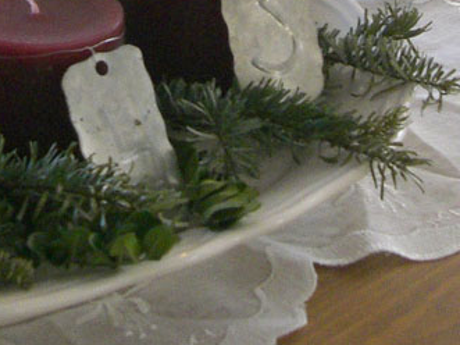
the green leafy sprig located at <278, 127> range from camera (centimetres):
77.0
